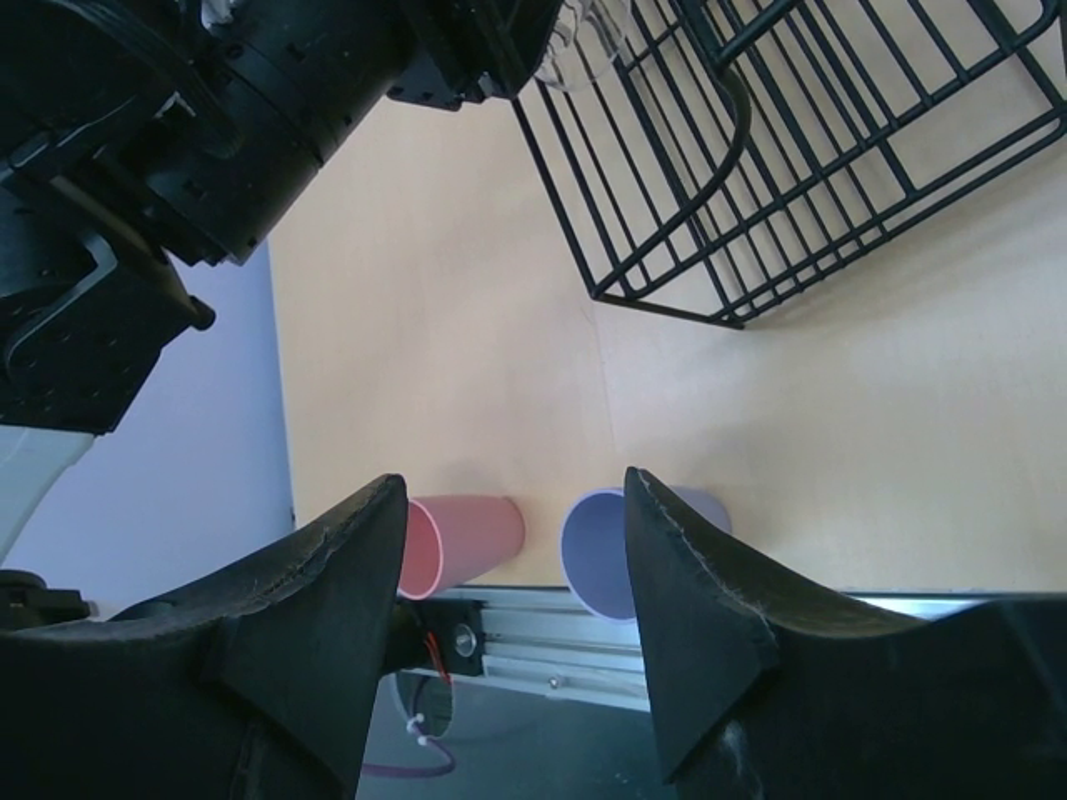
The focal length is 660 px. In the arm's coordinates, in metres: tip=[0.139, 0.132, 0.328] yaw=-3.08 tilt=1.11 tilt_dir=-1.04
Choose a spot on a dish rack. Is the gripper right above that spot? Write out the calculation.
Dish rack: at (739, 107)
Where the gripper would land: (894, 454)
Gap right in the picture ≈ 0.019 m, after correcting for the viewing angle (in raw pixels, the point is left of the landing spot)
Gap up in the picture ≈ 0.112 m
Picture right, in the arm's axes = (cos(yaw), sin(yaw)) = (cos(-3.08), sin(-3.08)) = (-0.998, -0.062)
Picture up, in the arm's axes = (-sin(yaw), cos(yaw)) = (0.062, -0.998)
Move = gap right × picture right + gap up × picture up = 0.019 × (-0.998, -0.062) + 0.112 × (0.062, -0.998) = (-0.012, -0.113) m
New position = tip + move = (0.139, 0.132) + (-0.012, -0.113) = (0.127, 0.019) m
Length of the move = √((-0.012)² + (-0.113)²) = 0.114 m
Lined up (within 0.02 m)? 0.114 ≥ 0.02, so no
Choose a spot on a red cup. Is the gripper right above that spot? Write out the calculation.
Red cup: at (460, 534)
Where the gripper would land: (894, 454)
Gap right in the picture ≈ -0.279 m
Gap up in the picture ≈ -0.061 m
Picture right, in the arm's axes = (cos(yaw), sin(yaw)) = (cos(-3.08), sin(-3.08)) = (-0.998, -0.062)
Picture up, in the arm's axes = (-sin(yaw), cos(yaw)) = (0.062, -0.998)
Move = gap right × picture right + gap up × picture up = -0.279 × (-0.998, -0.062) + (-0.061) × (0.062, -0.998) = (0.275, 0.078) m
New position = tip + move = (0.139, 0.132) + (0.275, 0.078) = (0.414, 0.210) m
Length of the move = √(0.275² + 0.078²) = 0.286 m
Lined up (within 0.02 m)? 0.286 ≥ 0.02, so no
